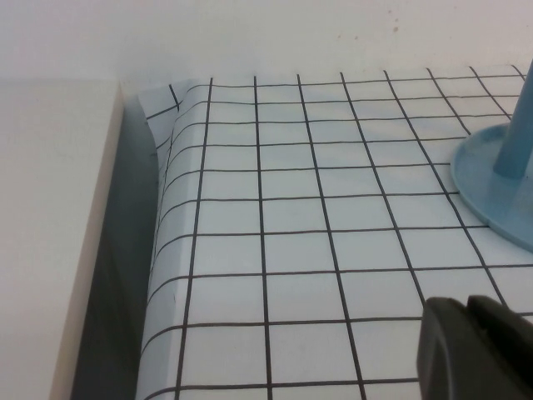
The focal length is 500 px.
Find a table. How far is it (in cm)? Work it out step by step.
Position in the image: (275, 242)
Endpoints: (156, 232), (493, 232)
Size in pixels = 493 - 156 = 337 px
True size ~ 25.1 cm
Depth = focal length * true size / size in pixels = 500 * 25.1 / 337 = 37.2 cm
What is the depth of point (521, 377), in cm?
8.1
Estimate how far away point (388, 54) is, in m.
0.576
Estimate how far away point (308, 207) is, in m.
0.391
